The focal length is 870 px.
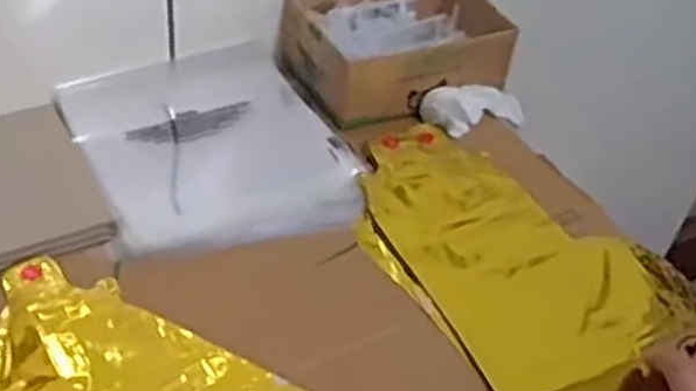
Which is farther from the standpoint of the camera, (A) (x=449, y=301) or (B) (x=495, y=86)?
(B) (x=495, y=86)

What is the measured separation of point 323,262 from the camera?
0.69 meters

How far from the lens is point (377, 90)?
2.669ft

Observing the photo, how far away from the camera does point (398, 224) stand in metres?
0.72

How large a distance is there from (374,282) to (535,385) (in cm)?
14.4

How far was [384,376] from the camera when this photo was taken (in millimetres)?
635

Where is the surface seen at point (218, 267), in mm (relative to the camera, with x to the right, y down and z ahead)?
(-104, 58, 689)

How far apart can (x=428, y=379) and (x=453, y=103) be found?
28.5 centimetres

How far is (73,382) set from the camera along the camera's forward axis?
566mm

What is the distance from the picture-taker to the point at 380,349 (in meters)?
0.65

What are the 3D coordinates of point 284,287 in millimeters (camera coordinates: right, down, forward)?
(-50, 73, 682)

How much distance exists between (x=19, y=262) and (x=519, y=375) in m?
0.38

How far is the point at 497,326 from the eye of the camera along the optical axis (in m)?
0.66

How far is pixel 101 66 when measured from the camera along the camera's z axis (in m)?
0.79

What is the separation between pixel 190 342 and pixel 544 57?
3.829 feet

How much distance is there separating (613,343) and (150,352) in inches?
13.86

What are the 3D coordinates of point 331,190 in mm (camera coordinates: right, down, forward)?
(-15, -4, 756)

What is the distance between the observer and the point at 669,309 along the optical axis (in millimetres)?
713

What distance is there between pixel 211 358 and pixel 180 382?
0.092 ft
